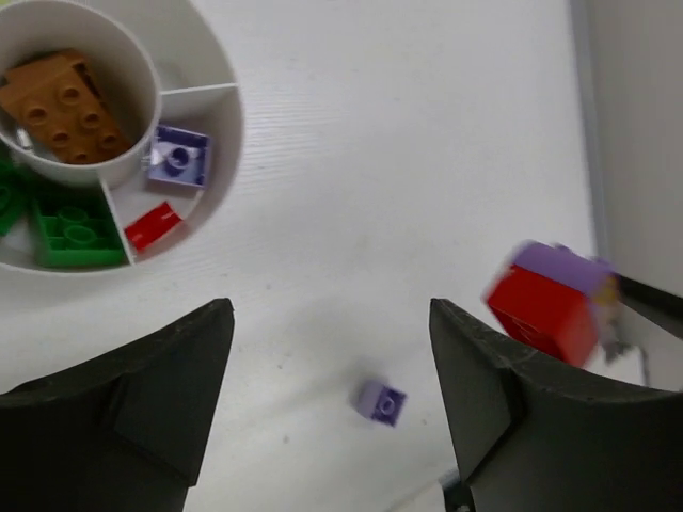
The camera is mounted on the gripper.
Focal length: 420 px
Q: The white dish at <219, 128> or the orange-brown brick at <59, 101>, which one's closer?
A: It looks like the orange-brown brick is nearer.
Q: The red brick at <153, 224> or the loose purple brick at <381, 402>, which one's closer?
A: It looks like the red brick is nearer.
Q: Pixel <245, 163> or pixel <133, 98>, which one's closer?
A: It looks like pixel <133, 98> is nearer.
Q: Pixel <301, 490> or pixel <171, 47>, which one's closer?
A: It looks like pixel <171, 47> is nearer.
Q: Pixel <636, 26> or pixel <330, 59>, which one's closer?
A: It looks like pixel <330, 59> is nearer.
Q: Work out how far the red brick at <153, 224> is from the orange-brown brick at <59, 101>.
A: Approximately 7.7cm.
Q: Checking: how far is pixel <142, 130> from my camera right now?
A: Somewhere near 20.4cm.
